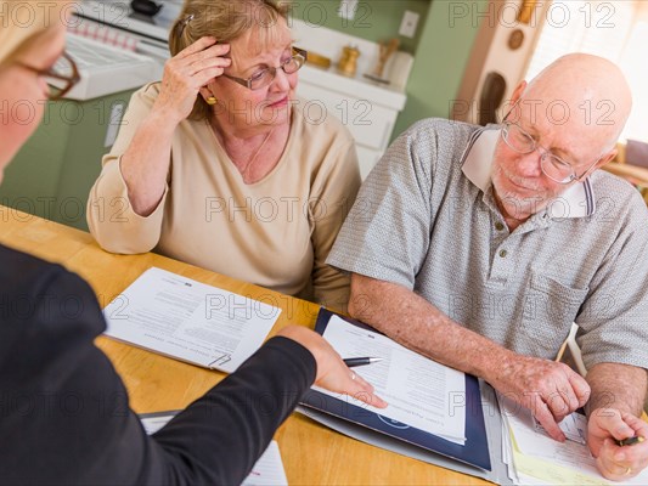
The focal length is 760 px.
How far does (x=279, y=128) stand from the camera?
1.65 metres

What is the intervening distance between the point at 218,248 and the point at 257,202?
128 mm

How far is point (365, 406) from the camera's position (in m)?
1.12

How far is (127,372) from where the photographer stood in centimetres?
108

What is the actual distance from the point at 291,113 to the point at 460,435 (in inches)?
33.5

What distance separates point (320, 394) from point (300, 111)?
787 mm

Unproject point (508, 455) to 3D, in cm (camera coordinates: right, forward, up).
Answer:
(28, 114, -32)

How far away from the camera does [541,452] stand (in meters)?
1.17

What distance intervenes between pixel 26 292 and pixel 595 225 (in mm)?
1223

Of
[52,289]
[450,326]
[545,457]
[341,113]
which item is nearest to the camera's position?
[52,289]

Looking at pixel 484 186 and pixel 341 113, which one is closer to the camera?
pixel 484 186

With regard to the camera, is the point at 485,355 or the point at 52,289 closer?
the point at 52,289

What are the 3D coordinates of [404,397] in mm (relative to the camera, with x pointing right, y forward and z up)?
(124, 1178, -240)

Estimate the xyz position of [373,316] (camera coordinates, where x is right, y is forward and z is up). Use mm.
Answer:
(92, 1409, -136)

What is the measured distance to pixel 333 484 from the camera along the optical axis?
98cm

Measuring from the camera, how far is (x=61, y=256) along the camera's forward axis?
1390mm

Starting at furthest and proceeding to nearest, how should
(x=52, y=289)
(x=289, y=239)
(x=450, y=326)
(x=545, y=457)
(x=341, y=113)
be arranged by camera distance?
(x=341, y=113) > (x=289, y=239) > (x=450, y=326) > (x=545, y=457) > (x=52, y=289)

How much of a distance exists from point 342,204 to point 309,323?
363 millimetres

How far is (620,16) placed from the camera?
6576 millimetres

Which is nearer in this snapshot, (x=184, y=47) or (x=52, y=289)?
(x=52, y=289)

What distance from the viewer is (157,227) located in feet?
4.80

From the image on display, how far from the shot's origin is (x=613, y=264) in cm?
150

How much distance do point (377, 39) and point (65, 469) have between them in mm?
4053
